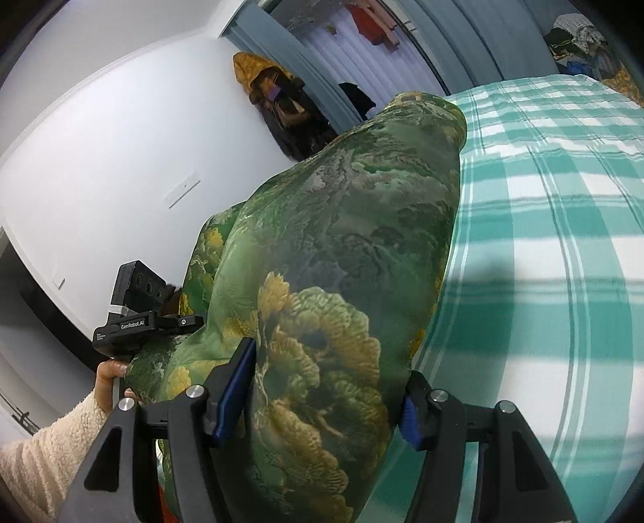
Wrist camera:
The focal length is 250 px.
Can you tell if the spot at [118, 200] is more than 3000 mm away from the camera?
No
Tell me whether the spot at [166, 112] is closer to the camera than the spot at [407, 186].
No
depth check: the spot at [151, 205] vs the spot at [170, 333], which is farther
The spot at [151, 205]
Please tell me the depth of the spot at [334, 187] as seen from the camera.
98 mm
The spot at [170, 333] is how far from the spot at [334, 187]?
209 mm
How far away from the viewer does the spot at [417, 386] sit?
83 mm
